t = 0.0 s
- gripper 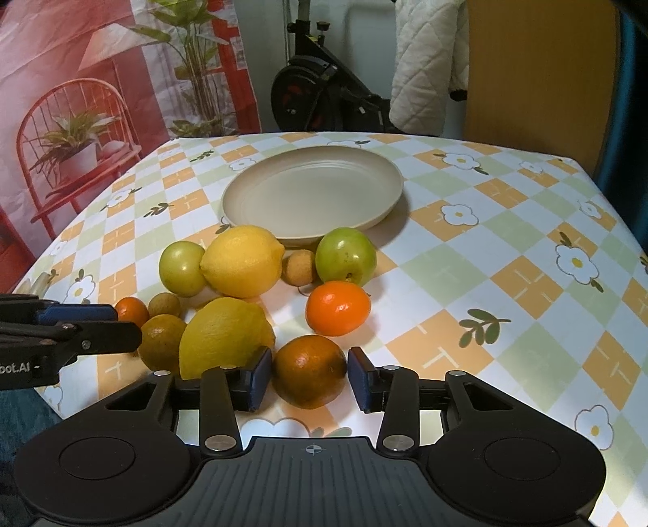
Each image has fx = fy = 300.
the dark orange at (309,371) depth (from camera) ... 15.0 cm
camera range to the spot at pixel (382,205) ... 29.3 cm
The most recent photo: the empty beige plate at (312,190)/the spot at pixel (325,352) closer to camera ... The spot at pixel (325,352)
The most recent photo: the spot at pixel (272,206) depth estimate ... 33.1 cm
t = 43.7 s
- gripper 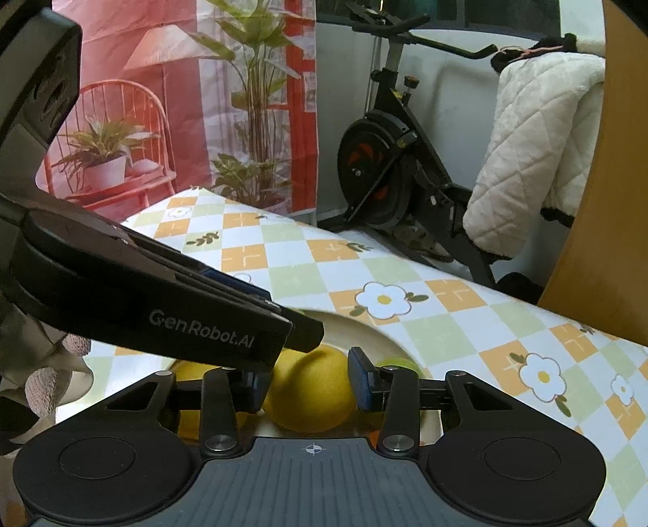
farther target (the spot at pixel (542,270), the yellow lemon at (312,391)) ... The spot at pixel (542,270)
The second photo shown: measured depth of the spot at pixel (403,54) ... 103.4 cm
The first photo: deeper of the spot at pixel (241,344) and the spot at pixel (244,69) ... The spot at pixel (244,69)
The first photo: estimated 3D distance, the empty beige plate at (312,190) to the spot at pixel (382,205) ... 9.2 cm
